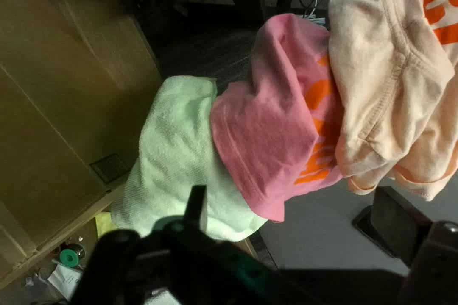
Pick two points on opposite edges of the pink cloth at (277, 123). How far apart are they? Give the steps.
Actual span ≈ 16.7 cm
Edge pixels: (260, 29), (291, 196)
Span in the image = √((291 - 260)² + (196 - 29)²) = 170 px
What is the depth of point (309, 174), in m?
0.289
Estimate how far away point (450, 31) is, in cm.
20.9
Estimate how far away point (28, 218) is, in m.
0.458
